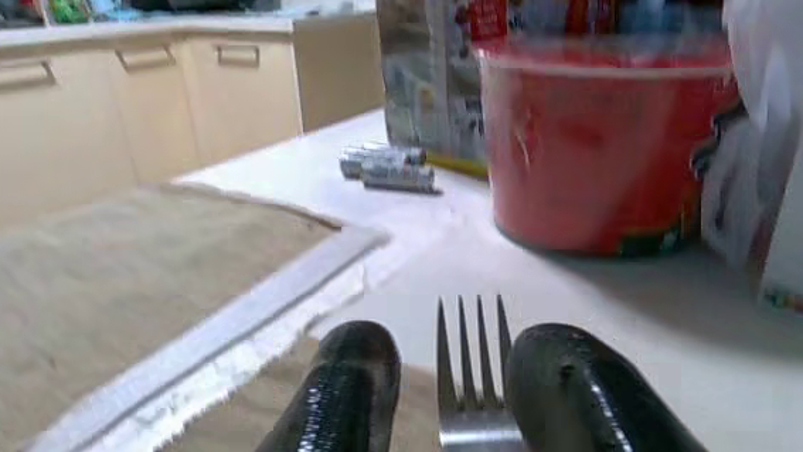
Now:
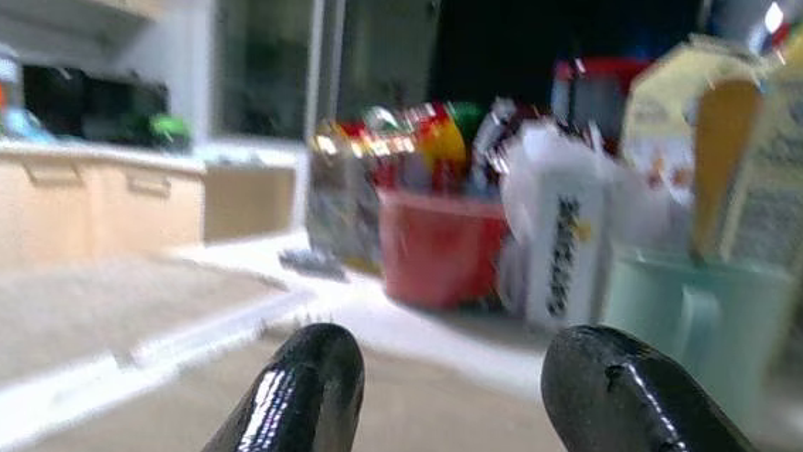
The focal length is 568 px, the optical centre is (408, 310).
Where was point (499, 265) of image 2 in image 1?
[706, 170]
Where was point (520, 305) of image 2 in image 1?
[755, 246]
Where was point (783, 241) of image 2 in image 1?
out of view
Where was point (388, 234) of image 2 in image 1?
[496, 127]
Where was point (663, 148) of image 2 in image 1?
out of view
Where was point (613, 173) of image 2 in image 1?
out of view
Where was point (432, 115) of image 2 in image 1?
out of view
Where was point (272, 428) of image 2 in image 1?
on the gripper
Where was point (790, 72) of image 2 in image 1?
out of view
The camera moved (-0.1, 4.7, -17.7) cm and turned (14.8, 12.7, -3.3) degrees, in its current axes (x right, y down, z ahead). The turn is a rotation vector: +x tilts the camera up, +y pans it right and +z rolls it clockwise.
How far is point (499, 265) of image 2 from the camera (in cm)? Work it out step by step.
In image 1: (706, 170)
Lens distortion: small
Corrected for the turn = (706, 170) rotated by (-14.8, -12.7, 3.3) degrees = (557, 337)
Shift in y = 337 − 265 = 72 px
Pixels from centre = 337 − 310 = 27 px
Depth = (focal length × move down − pixels from centre × move ahead) ÷ shift = (568 × 4.7 − 27 × (-17.7)) ÷ 72 = (2669.6 − (-477.9)) ÷ 72 = 3147.5 ÷ 72 = 43.7 cm
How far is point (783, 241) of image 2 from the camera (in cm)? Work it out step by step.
In image 1: out of view, so can't triangulate
Depth by eye ≈ 37.0 cm
